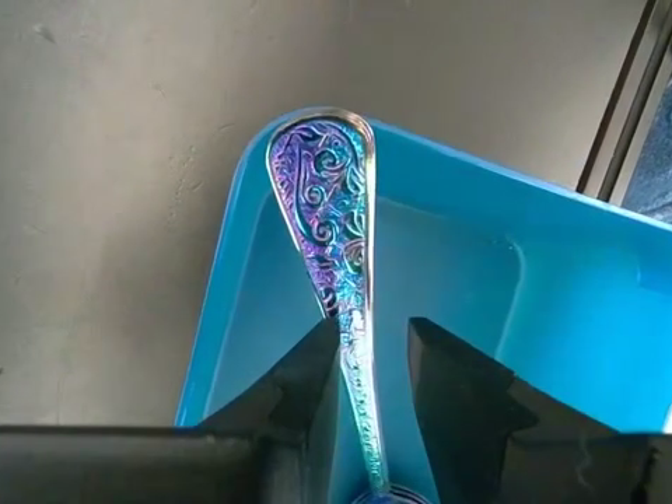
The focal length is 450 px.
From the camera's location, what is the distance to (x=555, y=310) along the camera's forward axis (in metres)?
0.166

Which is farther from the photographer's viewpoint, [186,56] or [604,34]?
[604,34]

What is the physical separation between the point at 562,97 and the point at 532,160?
28 mm

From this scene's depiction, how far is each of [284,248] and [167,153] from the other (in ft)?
0.169

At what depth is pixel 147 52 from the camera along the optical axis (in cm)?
14.7

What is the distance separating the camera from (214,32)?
0.151 metres

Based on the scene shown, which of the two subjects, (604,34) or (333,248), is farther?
(604,34)

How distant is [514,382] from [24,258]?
0.154 m

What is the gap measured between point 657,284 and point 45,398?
0.201 m

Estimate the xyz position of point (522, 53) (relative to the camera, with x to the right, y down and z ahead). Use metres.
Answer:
(0.073, -0.077, 0.177)

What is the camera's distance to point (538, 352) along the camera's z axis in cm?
17.0

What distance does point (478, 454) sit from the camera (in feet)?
0.218

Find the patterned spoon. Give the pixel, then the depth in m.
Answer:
[329,196], 0.095 m

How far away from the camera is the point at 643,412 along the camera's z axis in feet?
0.431

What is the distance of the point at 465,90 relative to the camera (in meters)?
0.174

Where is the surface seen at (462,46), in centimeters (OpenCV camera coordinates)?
(4.8, -7.7, 17.1)

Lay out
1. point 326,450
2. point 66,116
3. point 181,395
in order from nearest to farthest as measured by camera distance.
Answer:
1. point 326,450
2. point 66,116
3. point 181,395

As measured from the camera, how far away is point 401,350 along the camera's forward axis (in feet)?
0.575
